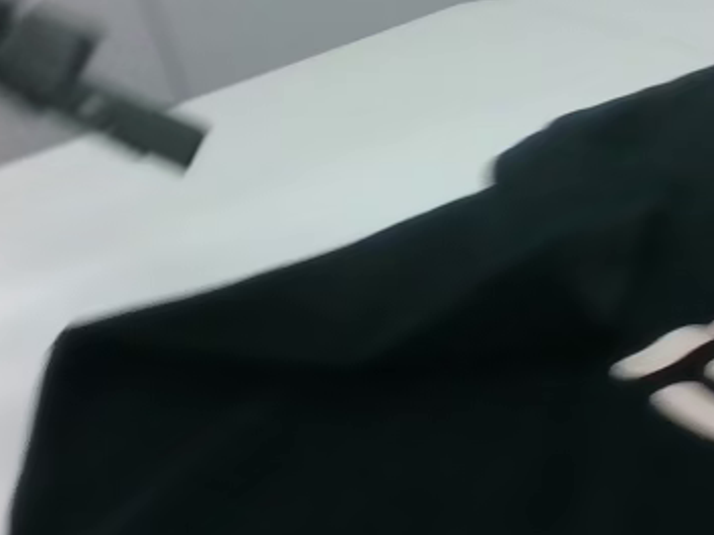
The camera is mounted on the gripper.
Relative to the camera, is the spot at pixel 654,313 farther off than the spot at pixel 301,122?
Nope
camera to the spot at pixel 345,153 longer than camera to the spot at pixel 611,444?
Yep
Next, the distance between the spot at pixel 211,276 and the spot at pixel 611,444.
Roughly 22.5 centimeters.
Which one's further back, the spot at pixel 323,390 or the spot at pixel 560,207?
The spot at pixel 560,207 sits farther back.
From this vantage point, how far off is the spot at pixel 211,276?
Depth: 53.3 centimeters.
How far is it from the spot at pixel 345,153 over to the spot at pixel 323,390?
Somewhere around 22.5 centimeters.
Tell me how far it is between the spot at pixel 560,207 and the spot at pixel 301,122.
I'd say 22.5 centimeters.
